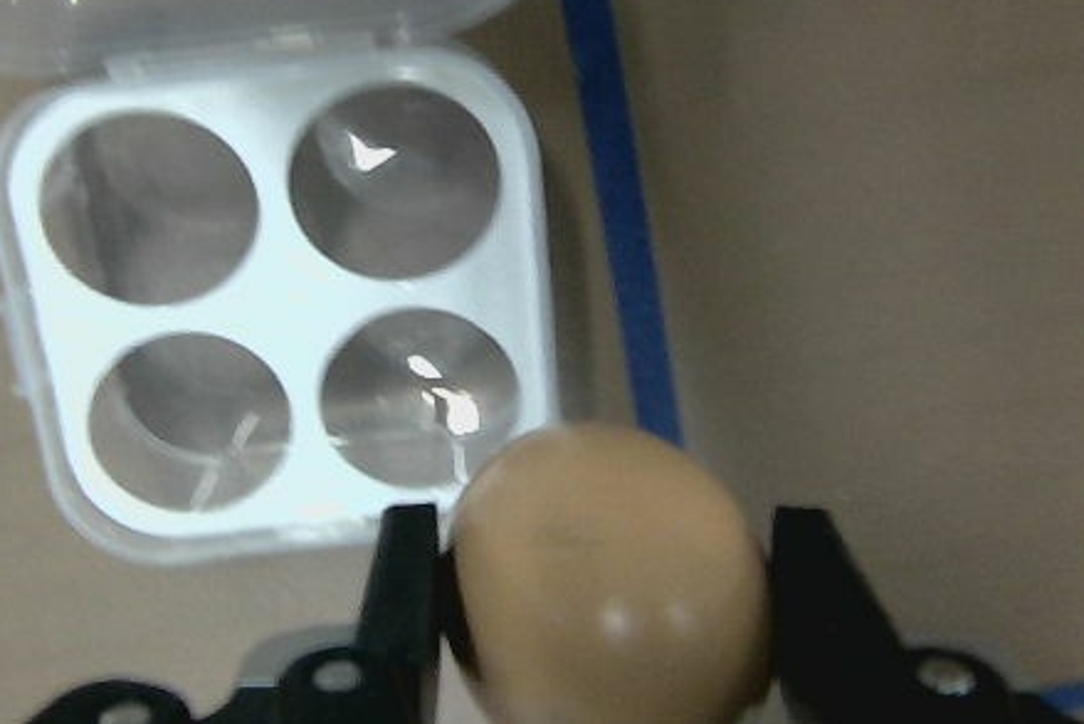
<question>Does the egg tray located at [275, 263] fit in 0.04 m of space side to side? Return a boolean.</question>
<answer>false</answer>
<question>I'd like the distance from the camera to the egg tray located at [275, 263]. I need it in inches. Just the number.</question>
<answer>8.7</answer>
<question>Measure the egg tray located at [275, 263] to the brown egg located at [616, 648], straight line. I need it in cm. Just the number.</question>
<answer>11.4</answer>
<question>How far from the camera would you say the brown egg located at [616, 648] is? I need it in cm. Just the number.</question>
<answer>13.0</answer>
